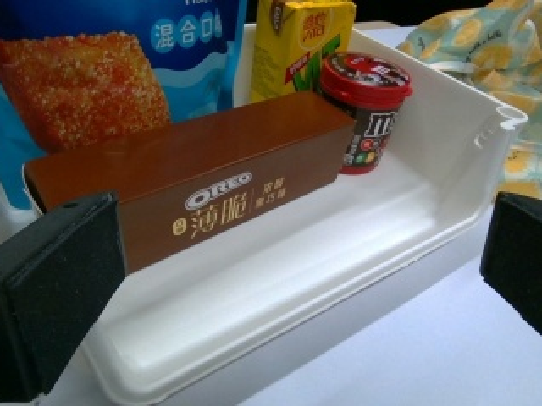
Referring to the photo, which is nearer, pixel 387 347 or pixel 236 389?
pixel 236 389

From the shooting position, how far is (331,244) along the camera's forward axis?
233 millimetres

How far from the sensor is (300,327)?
188mm

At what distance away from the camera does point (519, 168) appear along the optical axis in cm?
28.0

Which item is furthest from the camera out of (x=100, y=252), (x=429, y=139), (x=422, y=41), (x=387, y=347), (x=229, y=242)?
(x=422, y=41)

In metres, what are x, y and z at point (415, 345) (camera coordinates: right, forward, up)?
(0.075, 0.188, -0.074)

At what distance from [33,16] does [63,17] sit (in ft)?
0.037

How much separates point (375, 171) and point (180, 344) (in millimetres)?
201

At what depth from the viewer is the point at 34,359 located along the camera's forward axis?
6.3cm

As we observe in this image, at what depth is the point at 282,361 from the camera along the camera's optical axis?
173 mm

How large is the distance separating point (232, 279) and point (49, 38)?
145mm

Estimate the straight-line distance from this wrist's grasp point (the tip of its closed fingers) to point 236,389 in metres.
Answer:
0.099

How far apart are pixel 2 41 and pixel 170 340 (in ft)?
0.500

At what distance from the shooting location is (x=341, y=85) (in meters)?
0.250

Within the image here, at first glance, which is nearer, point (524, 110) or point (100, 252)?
point (100, 252)

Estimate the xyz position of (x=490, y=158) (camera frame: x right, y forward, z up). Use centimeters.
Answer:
(13.7, 22.5, 2.8)

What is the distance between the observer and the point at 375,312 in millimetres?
201

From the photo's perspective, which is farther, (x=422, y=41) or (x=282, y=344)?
(x=422, y=41)

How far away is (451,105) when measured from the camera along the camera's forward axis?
0.855 ft

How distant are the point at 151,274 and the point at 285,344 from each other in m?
0.081

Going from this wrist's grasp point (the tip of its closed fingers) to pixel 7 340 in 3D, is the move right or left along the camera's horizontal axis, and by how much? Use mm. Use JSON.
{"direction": "left", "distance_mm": 54}

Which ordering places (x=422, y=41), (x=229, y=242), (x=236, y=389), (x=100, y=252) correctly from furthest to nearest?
(x=422, y=41), (x=229, y=242), (x=236, y=389), (x=100, y=252)

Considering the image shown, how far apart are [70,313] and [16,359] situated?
0.014 metres

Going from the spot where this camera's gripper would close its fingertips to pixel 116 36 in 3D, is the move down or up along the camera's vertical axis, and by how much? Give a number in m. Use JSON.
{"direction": "up", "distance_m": 0.082}

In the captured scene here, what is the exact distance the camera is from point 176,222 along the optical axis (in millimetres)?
197

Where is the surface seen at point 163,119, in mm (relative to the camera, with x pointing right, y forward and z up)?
(-62, 215, 49)

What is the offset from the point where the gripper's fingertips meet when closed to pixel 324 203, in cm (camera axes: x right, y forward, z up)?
(2.6, 15.0, 0.1)
